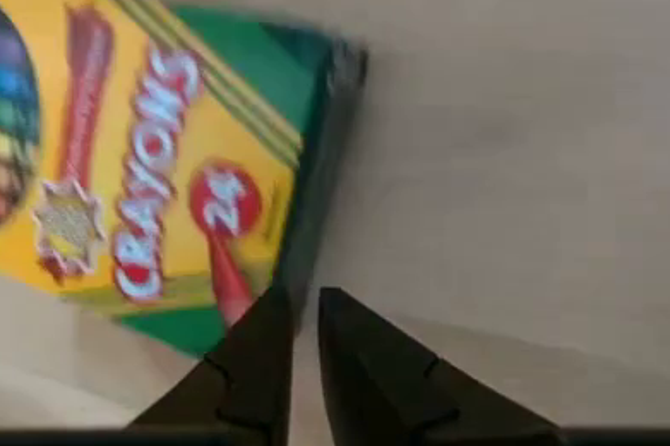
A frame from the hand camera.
**Question:** Tell me whether the box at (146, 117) sits left of the fingers. Return a boolean.
**Answer:** True

**Question:** find the forward offset of the box from the fingertips along the tool axis
In inches, please.
**Answer:** Approximately 0.7 in

**Question:** In the camera's picture, would you move the gripper up or down to point at the box?
**Answer:** Up

